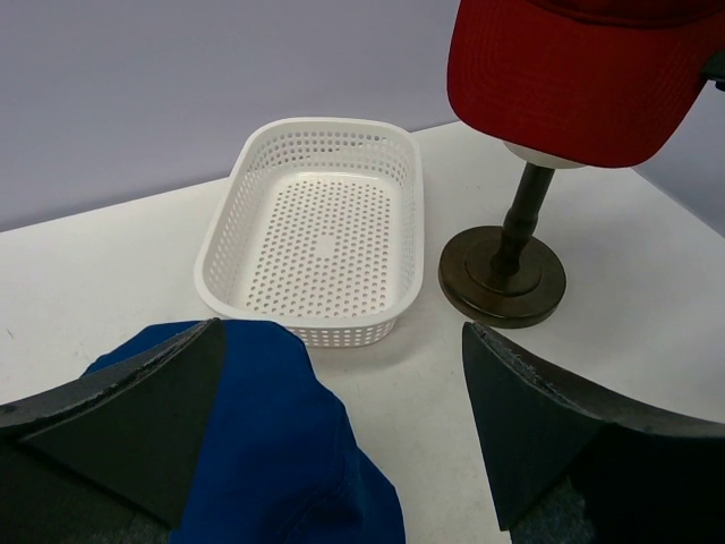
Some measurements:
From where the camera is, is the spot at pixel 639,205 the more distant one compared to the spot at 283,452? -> Yes
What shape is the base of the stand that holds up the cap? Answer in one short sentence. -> The base of the stand is round, like a disc.
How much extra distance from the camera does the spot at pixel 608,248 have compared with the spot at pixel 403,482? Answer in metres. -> Approx. 0.189 metres
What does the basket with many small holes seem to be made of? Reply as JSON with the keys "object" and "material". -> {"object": "basket", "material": "plastic"}
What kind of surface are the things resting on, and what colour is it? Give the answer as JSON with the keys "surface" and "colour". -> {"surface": "flat tabletop", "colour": "white"}
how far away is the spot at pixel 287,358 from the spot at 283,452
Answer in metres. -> Approx. 0.054 metres
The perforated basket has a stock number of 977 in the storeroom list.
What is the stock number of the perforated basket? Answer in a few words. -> Stock number 977
